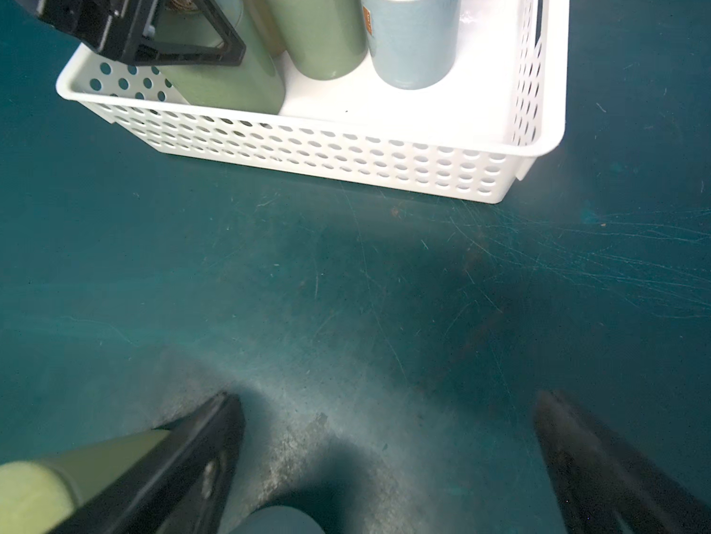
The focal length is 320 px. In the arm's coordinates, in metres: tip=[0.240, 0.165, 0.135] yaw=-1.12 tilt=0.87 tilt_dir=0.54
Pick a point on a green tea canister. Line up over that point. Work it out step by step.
Green tea canister: pixel (228, 73)
Where the gripper would land: (405, 400)
Gap right in the picture ≈ -0.128 m
Gap up in the picture ≈ 0.213 m
Picture right, in the arm's axes = (cos(yaw), sin(yaw)) = (cos(-1.12), sin(-1.12)) = (0.436, -0.900)
Picture up, in the arm's axes = (-sin(yaw), cos(yaw)) = (0.900, 0.436)
Move = gap right × picture right + gap up × picture up = -0.128 × (0.436, -0.900) + 0.213 × (0.900, 0.436) = (0.136, 0.208) m
Target = tip + move = (0.240, 0.165) + (0.136, 0.208) = (0.376, 0.373) m
Distance to move = √(0.136² + 0.208²) = 0.249 m
Lined up to begin with (within 0.02 m)? 0.249 ≥ 0.02, so no
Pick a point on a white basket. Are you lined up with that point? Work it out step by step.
White basket: pixel (320, 152)
Where the gripper would land: (405, 400)
Gap right in the picture ≈ -0.056 m
Gap up in the picture ≈ 0.154 m
Picture right, in the arm's axes = (cos(yaw), sin(yaw)) = (cos(-1.12), sin(-1.12)) = (0.436, -0.900)
Picture up, in the arm's axes = (-sin(yaw), cos(yaw)) = (0.900, 0.436)
Move = gap right × picture right + gap up × picture up = -0.056 × (0.436, -0.900) + 0.154 × (0.900, 0.436) = (0.114, 0.118) m
Target = tip + move = (0.240, 0.165) + (0.114, 0.118) = (0.354, 0.283) m
Distance to move = √(0.114² + 0.118²) = 0.164 m
Lined up (within 0.02 m)? 0.164 ≥ 0.02, so no
